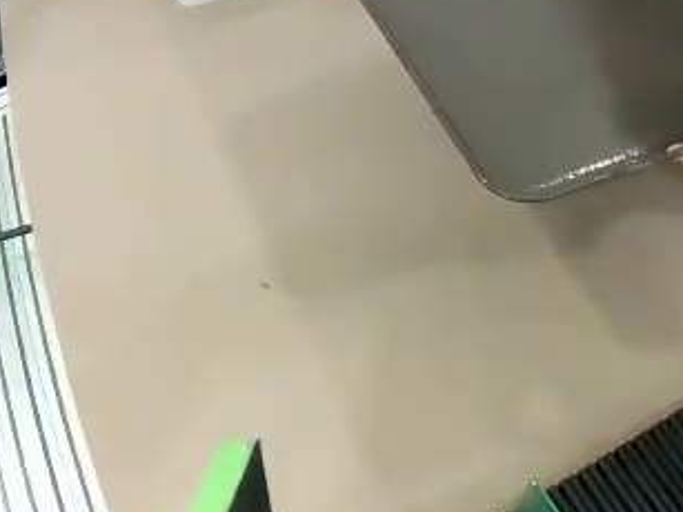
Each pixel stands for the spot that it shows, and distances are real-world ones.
distance from point (72, 5) to point (58, 41)? Around 6.6 centimeters, point to point.
How far away does point (372, 279) sit from the point where this was shot? Roughly 65.9 centimeters.
Please compute the straight-line distance between point (292, 288) and point (372, 279). Roughly 6.7 centimeters in a straight line.
Quick one: point (72, 5) or point (208, 366), which is farther out from the camera? point (72, 5)
